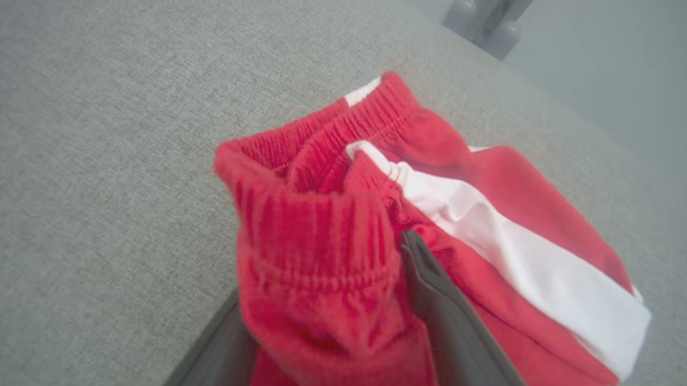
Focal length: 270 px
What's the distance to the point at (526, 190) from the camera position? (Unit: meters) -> around 0.134 m
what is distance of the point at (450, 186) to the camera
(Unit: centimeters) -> around 12.2 cm
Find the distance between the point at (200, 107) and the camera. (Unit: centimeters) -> around 13.4 cm
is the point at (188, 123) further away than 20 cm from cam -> no
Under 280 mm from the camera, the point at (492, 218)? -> yes
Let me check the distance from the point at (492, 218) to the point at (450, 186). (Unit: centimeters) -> around 2.3 cm
